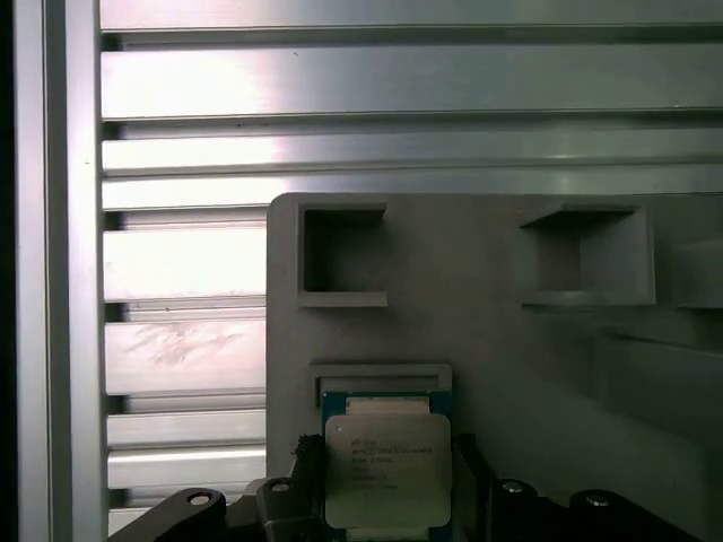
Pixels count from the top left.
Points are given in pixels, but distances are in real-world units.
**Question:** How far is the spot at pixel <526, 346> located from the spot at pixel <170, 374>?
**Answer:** About 15.5 centimetres

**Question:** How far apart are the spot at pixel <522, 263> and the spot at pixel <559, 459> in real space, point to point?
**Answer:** About 8.6 centimetres

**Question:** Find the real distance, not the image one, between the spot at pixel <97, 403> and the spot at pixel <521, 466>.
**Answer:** About 18.5 centimetres

